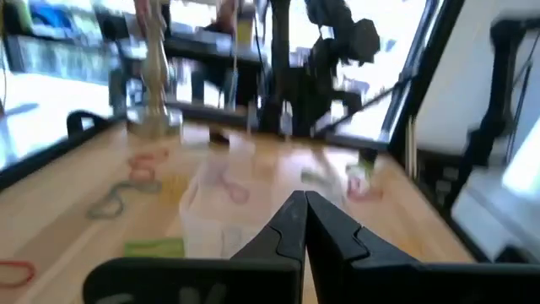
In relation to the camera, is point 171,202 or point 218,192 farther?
point 218,192

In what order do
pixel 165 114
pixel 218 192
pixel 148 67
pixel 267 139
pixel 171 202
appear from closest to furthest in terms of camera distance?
1. pixel 171 202
2. pixel 218 192
3. pixel 148 67
4. pixel 165 114
5. pixel 267 139

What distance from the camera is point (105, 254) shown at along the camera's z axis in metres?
0.314

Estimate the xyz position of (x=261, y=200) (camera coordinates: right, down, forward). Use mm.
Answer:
(-19, 77, 469)

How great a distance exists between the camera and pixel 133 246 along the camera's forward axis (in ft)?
1.092

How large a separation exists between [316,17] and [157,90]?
0.369m

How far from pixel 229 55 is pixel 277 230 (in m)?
0.887

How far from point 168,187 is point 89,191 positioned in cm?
11.3

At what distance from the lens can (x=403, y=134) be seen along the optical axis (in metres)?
0.721

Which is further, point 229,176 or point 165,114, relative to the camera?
point 165,114

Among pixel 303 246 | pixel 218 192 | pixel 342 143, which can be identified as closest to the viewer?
pixel 303 246

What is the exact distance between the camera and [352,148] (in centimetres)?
78.2

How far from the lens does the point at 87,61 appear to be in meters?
2.671

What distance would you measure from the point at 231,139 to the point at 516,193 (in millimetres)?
1725

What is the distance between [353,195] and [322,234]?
0.489 metres

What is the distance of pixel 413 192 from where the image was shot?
1.962 ft

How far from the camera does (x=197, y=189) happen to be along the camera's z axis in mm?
463

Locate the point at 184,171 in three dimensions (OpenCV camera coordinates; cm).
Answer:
(-16.3, 3.0, 50.6)

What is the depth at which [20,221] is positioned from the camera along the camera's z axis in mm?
333

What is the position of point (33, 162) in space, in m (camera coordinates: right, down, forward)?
(-0.380, 0.011, 0.430)

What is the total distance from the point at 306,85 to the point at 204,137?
0.287 metres

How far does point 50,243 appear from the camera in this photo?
31.3 cm

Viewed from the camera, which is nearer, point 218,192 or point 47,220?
point 47,220
